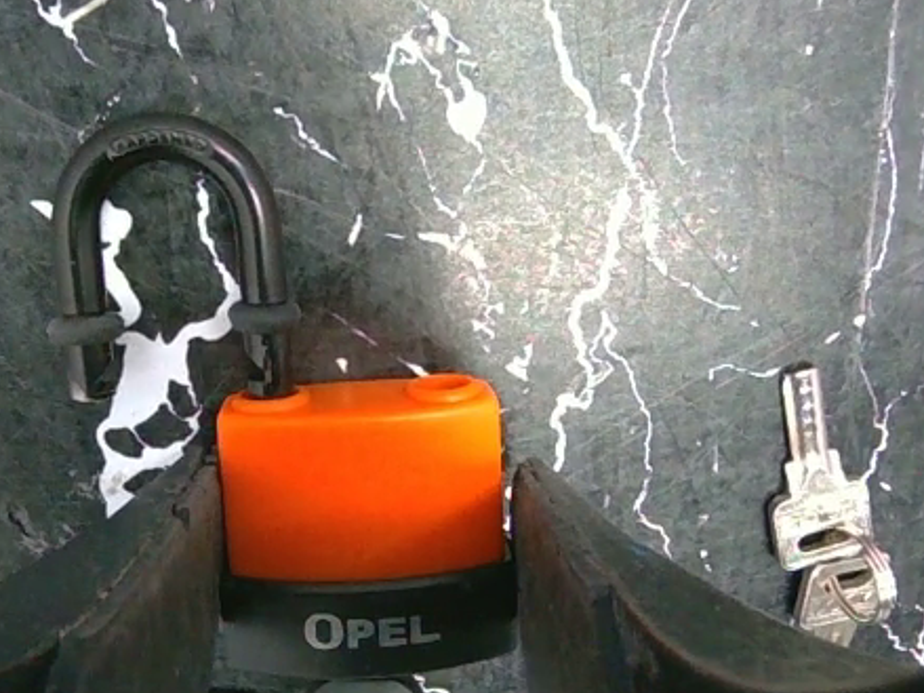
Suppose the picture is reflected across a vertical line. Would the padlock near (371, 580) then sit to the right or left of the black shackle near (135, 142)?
Left
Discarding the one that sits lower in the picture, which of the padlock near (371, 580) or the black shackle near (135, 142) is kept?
The black shackle
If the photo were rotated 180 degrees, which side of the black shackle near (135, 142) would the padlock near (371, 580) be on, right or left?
Left
